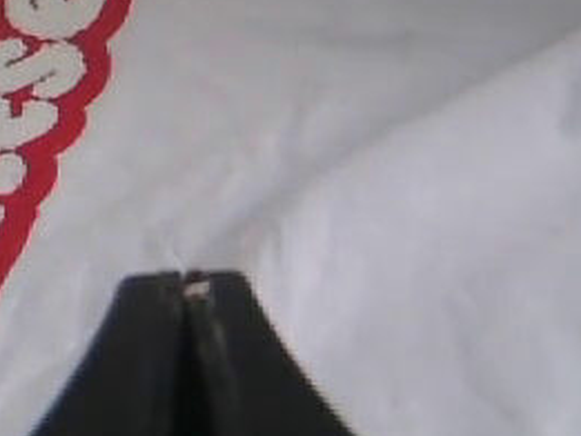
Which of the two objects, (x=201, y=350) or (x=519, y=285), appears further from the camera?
(x=519, y=285)

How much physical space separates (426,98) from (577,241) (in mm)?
80

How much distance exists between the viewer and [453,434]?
288 millimetres

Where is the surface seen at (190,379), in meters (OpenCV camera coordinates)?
(-0.009, 0.014, 0.097)

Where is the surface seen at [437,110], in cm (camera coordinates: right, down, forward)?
(4.8, -3.5, 36.2)

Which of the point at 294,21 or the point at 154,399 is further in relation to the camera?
the point at 294,21

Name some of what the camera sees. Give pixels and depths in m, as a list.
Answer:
- T-shirt [461,132]: 0.354 m

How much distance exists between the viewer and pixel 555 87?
0.37 m

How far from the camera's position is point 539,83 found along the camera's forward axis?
0.37 m

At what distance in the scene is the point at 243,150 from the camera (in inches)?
14.55

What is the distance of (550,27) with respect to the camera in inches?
16.61

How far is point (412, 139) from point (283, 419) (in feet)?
0.88

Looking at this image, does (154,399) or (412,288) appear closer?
(154,399)

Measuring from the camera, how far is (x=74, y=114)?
0.39 meters

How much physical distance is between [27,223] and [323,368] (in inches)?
4.33

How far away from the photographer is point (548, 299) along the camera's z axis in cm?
31.4

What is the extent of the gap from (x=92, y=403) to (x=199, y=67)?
328 mm

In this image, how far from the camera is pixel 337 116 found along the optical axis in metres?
0.38
